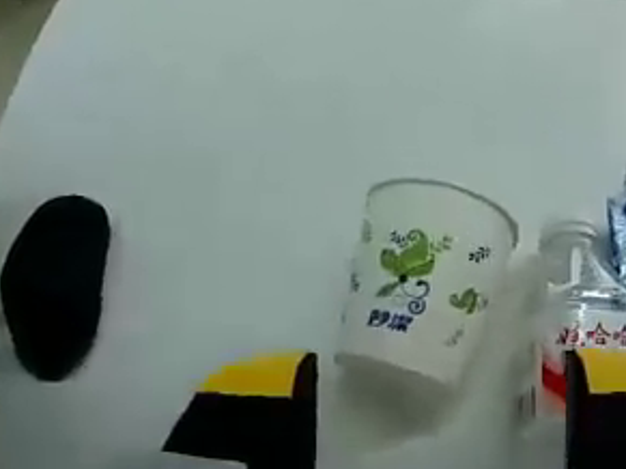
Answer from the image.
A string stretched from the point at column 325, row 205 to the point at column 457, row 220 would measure 9.8 cm.
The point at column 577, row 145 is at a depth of 27.7 cm.
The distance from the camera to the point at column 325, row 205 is 26.1 cm.
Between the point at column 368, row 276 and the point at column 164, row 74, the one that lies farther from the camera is the point at column 164, row 74.
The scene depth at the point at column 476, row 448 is 18.5 cm.
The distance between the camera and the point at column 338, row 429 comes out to 19.6 cm.
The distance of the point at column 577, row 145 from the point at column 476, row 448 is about 22.1 cm.
